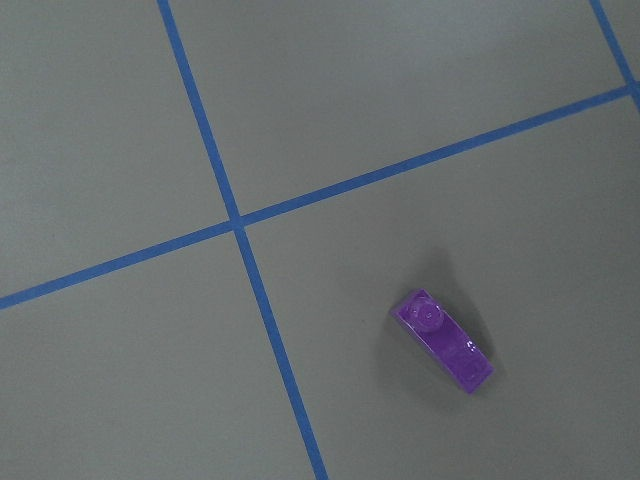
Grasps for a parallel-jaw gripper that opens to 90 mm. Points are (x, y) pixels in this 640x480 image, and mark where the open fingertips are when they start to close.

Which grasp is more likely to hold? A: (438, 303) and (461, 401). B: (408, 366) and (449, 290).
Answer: B

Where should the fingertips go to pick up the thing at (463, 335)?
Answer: [[420, 363], [466, 319]]

